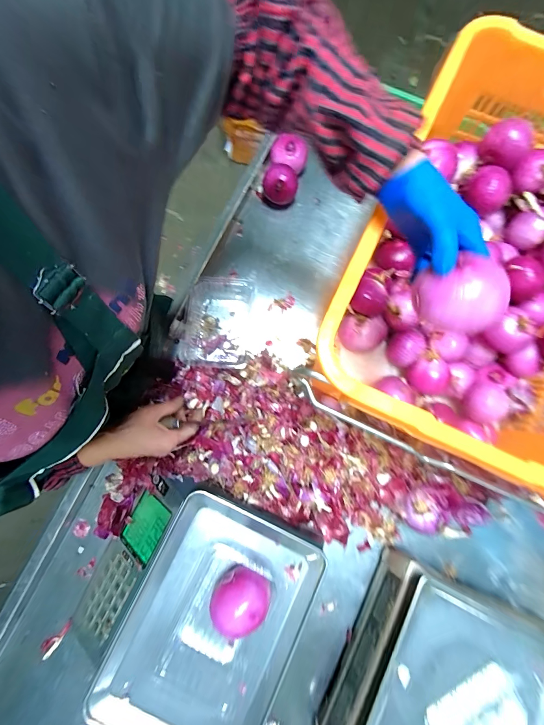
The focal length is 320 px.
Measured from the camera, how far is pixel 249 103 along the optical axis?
33.2 centimetres

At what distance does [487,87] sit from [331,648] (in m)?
0.956

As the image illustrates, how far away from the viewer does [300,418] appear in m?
0.576

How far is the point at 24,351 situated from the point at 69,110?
15.7 cm

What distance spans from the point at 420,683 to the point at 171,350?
661 mm

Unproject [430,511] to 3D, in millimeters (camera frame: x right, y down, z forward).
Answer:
(265, 249, 531)

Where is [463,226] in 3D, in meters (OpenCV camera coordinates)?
(0.188, -0.134, 0.313)

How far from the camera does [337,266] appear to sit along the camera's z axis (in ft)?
2.171

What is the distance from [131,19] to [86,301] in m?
0.183

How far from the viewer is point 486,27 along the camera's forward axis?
0.425 m

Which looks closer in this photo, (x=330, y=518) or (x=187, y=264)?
(x=330, y=518)

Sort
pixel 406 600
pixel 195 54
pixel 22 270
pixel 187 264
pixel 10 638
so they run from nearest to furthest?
pixel 22 270 < pixel 195 54 < pixel 406 600 < pixel 10 638 < pixel 187 264

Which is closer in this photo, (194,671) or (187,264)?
(194,671)

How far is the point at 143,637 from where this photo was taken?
451 mm

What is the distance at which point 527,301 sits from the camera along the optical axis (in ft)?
1.779

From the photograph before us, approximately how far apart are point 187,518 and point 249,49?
22.76 inches

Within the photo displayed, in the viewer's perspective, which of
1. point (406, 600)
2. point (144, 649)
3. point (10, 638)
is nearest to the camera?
point (144, 649)

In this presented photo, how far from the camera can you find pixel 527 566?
0.584 meters

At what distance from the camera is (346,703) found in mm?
499

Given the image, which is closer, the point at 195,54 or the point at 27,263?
the point at 27,263

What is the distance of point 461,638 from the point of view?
1.524 ft

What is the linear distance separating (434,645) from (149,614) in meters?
0.417

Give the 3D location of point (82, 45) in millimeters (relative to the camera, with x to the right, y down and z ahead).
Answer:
(-107, -179, 179)
